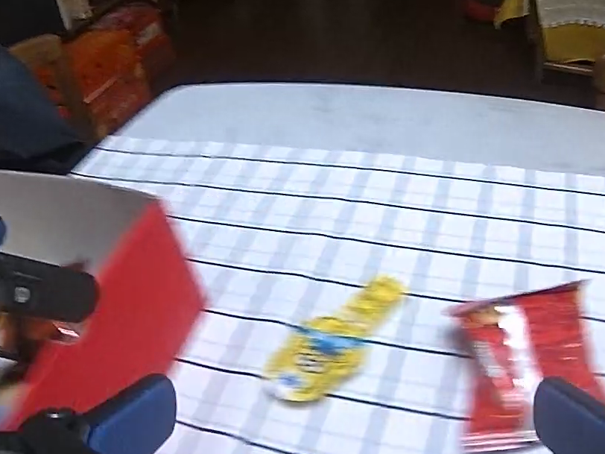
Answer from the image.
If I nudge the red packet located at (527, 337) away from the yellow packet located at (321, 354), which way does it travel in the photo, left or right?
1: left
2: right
2

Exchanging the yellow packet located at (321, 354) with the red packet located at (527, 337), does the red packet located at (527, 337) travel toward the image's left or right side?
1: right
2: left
2

